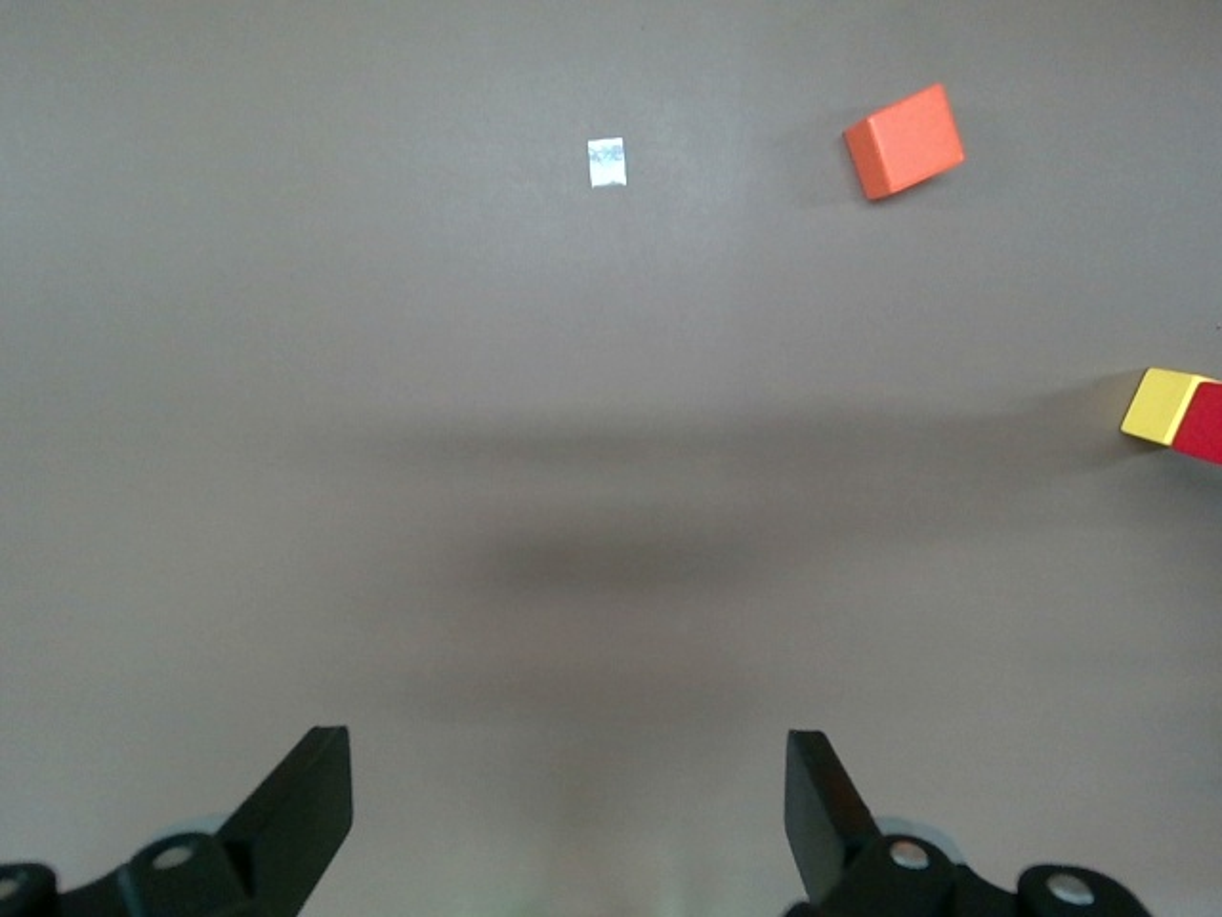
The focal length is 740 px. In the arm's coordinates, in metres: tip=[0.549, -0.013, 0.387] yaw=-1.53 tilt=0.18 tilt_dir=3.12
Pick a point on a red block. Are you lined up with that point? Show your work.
Red block: at (905, 142)
Where the gripper would land: (608, 407)
Error right in the picture ≈ 0.190 m
Error up in the picture ≈ 0.171 m
Picture right, in the arm's axes = (cos(yaw), sin(yaw)) = (cos(-1.53), sin(-1.53)) = (0.041, -0.999)
Picture up, in the arm's axes = (-sin(yaw), cos(yaw)) = (0.999, 0.041)
Move = error right × picture right + error up × picture up = 0.190 × (0.041, -0.999) + 0.171 × (0.999, 0.041) = (0.179, -0.183) m
New position = tip + move = (0.549, -0.013) + (0.179, -0.183) = (0.728, -0.196) m
Distance to move = √(0.179² + (-0.183)²) = 0.256 m
Lined up (within 0.02 m)? 0.256 ≥ 0.02, so no
